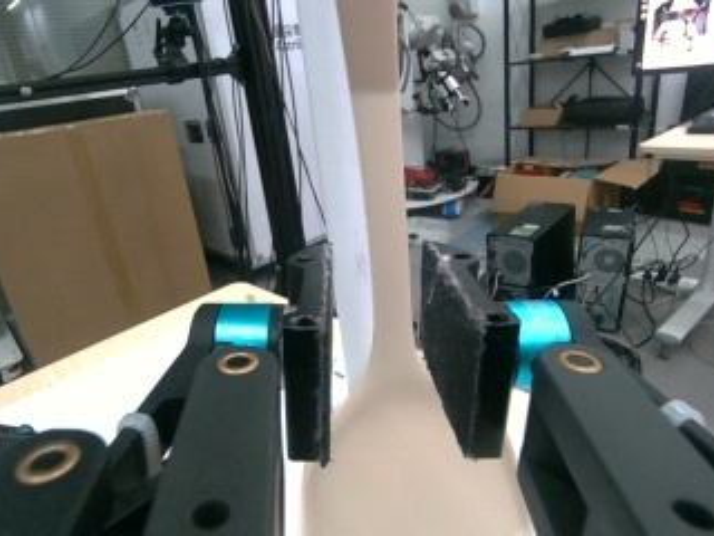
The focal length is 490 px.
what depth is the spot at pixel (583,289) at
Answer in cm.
approx. 161 cm
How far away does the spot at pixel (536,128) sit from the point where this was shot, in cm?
approx. 287 cm
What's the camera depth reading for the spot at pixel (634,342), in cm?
approx. 158 cm
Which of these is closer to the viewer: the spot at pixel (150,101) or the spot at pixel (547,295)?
the spot at pixel (547,295)
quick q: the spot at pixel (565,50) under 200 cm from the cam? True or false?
false
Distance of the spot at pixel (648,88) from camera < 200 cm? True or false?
false
